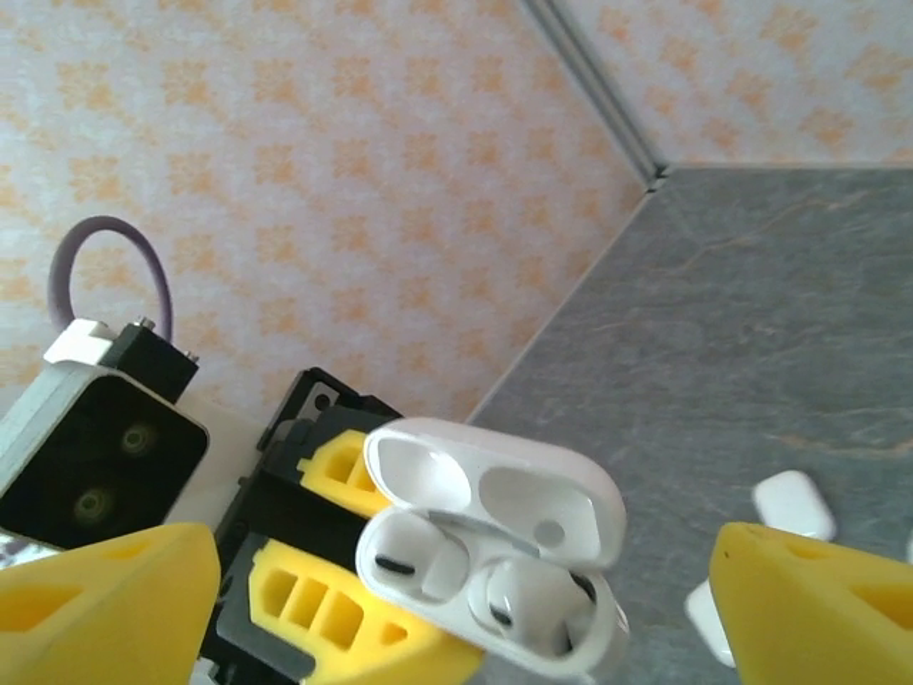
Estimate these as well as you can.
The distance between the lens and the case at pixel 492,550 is 0.115 meters.
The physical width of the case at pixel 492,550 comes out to 0.049 meters.
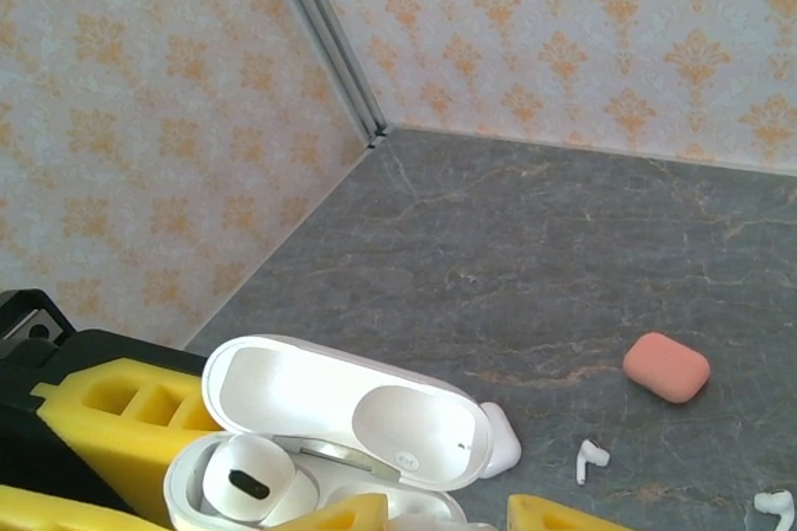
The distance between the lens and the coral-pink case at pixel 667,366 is 0.411 meters.
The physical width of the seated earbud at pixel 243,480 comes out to 0.021 meters.
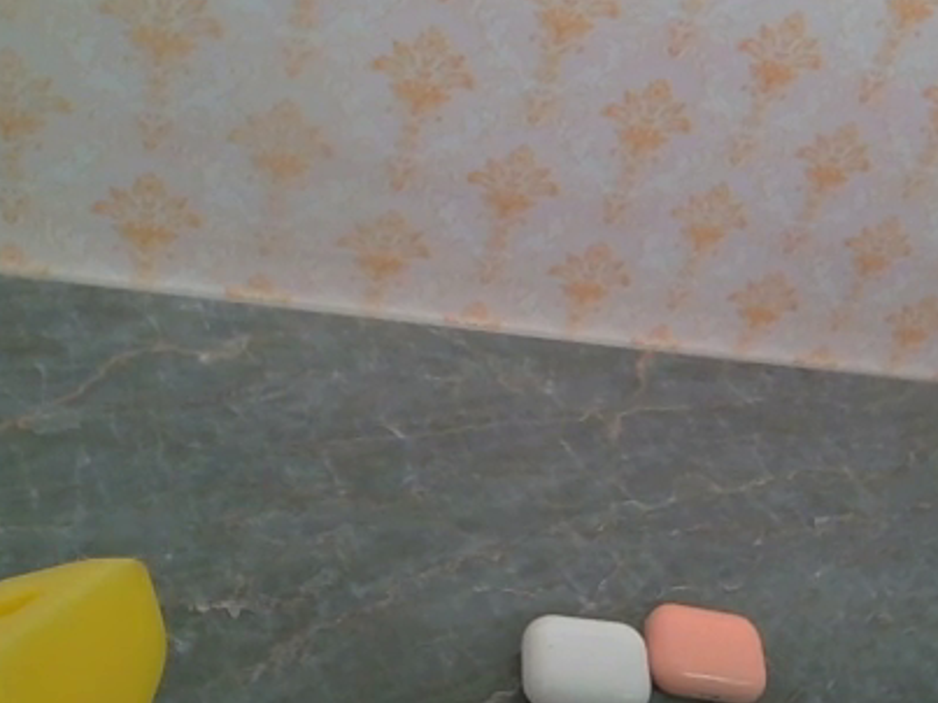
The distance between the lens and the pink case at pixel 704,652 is 0.435 meters.
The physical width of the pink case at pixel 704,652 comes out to 0.059 meters.
